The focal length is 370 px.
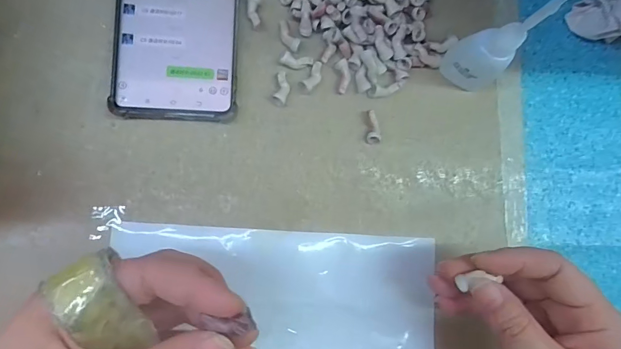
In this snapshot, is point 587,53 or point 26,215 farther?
point 587,53

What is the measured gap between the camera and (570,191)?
27.9 centimetres

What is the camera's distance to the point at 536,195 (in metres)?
0.275

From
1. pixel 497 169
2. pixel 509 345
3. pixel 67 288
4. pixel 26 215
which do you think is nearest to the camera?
pixel 67 288

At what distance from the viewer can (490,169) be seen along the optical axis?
27.1 cm

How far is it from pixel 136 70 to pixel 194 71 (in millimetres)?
35

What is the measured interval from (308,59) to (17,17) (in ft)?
0.621

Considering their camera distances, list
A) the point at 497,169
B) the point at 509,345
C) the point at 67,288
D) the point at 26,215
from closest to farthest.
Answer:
the point at 67,288 < the point at 509,345 < the point at 26,215 < the point at 497,169

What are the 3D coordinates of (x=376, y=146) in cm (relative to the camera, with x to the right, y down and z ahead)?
(4.7, -2.0, 26.1)

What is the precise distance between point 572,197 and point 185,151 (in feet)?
0.933

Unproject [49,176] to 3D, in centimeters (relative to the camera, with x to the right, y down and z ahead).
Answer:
(-16.4, 0.1, 23.6)

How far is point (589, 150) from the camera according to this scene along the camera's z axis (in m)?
0.283

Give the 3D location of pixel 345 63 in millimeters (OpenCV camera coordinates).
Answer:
(24, -76, 255)

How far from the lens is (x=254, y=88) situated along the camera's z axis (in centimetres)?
25.6

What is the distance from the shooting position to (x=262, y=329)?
0.241 metres

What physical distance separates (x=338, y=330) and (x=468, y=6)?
0.839ft

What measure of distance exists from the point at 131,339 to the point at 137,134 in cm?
13.3

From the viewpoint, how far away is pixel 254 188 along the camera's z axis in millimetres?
250

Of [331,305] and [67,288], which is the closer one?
[67,288]

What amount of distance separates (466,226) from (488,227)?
16 millimetres

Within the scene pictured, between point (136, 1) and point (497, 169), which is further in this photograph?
point (497, 169)

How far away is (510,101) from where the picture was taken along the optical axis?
0.279 m

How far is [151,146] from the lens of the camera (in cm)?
24.6
